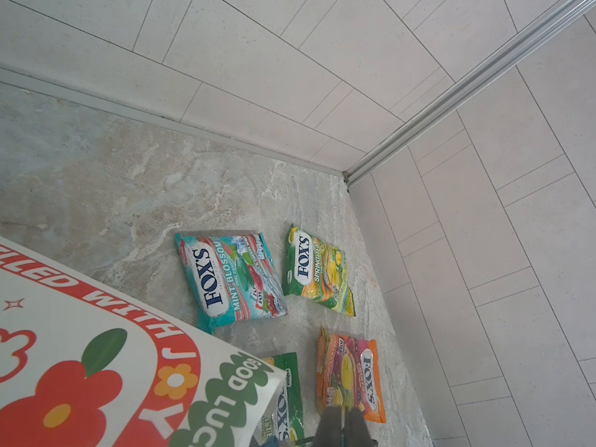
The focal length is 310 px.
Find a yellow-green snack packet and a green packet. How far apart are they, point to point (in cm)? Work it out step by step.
Yellow-green snack packet: pixel (315, 278), depth ≈ 58.9 cm
Green packet: pixel (284, 424), depth ≈ 43.8 cm
Difference across the image ≈ 17.4 cm
Depth difference = 58.9 - 43.8 = 15.1 cm
Straight-line distance = √(difference across the image² + depth difference²) = √(17.4² + 15.1²) = 23.0 cm
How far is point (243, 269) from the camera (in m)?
0.485
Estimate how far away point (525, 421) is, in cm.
61.6
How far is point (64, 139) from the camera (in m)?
0.387
